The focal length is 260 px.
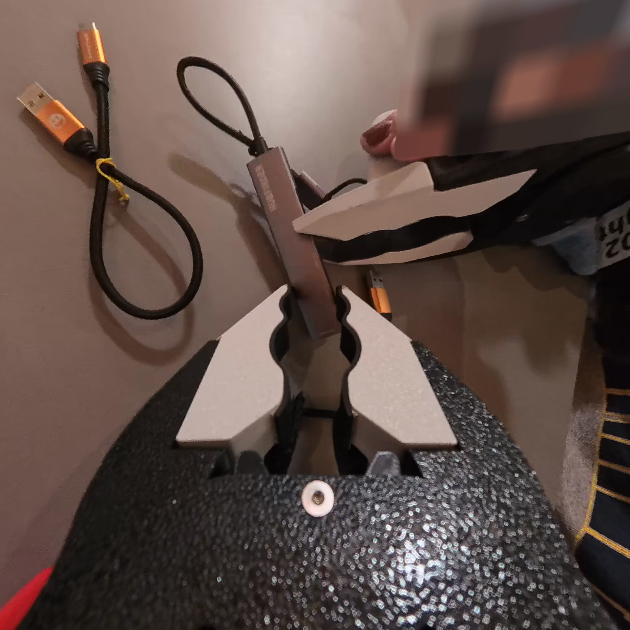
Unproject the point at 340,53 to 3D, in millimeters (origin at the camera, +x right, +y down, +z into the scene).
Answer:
(20, -206, 208)

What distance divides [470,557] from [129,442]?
0.236 feet

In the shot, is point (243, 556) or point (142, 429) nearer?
point (243, 556)

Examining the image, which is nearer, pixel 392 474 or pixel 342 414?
pixel 392 474

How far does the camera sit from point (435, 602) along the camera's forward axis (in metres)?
0.04

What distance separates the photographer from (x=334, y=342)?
0.16 metres

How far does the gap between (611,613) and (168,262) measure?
0.36 metres

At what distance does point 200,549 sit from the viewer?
4.3cm

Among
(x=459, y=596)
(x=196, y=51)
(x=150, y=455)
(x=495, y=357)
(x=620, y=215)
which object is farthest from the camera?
(x=495, y=357)

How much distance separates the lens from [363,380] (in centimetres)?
7.9

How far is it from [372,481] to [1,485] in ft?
0.48

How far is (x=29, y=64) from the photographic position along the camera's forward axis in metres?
0.13

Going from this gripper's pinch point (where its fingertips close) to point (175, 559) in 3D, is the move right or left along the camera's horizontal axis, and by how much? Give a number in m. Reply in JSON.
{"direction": "left", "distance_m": 0.022}

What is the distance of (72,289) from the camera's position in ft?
0.40

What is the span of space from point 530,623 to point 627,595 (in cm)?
26.4

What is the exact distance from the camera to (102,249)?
122 mm

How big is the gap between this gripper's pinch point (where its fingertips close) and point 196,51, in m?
0.17

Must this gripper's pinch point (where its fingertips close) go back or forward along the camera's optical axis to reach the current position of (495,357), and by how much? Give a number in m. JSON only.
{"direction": "forward", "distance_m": 0.051}

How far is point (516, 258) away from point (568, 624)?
0.26 meters

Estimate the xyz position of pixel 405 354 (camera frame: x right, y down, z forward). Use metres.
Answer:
(0.030, 0.013, 0.089)

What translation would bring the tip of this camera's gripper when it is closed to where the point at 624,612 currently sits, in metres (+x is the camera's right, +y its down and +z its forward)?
(0.203, 0.211, 0.022)

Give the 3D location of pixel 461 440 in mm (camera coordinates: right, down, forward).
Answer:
(35, 30, 64)

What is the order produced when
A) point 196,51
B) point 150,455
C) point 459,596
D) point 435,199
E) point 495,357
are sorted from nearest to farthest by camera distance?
point 459,596, point 150,455, point 435,199, point 196,51, point 495,357

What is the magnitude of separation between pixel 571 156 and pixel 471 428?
0.367 ft

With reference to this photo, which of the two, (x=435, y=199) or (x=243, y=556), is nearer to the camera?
(x=243, y=556)

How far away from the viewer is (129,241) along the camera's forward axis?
0.437ft

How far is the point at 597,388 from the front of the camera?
239 mm
